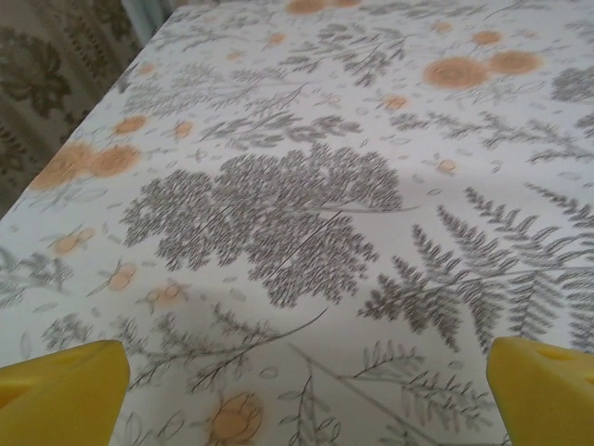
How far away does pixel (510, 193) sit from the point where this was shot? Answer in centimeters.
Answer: 18.2 cm.
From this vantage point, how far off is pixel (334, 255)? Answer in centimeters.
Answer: Estimated at 17.4 cm.
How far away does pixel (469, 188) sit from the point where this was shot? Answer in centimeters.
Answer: 18.7 cm or so.
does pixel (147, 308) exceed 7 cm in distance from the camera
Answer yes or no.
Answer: yes
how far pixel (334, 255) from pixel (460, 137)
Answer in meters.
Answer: roughly 0.109 m
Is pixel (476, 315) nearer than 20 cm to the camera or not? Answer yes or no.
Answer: yes
